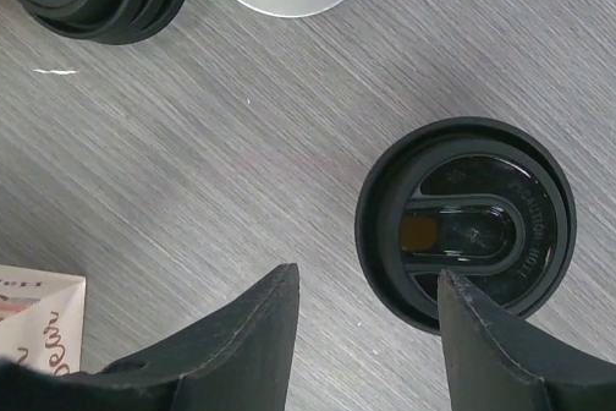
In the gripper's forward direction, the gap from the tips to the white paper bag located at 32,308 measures 1.7 inches.
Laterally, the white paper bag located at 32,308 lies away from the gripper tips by 7.1 inches to the left.
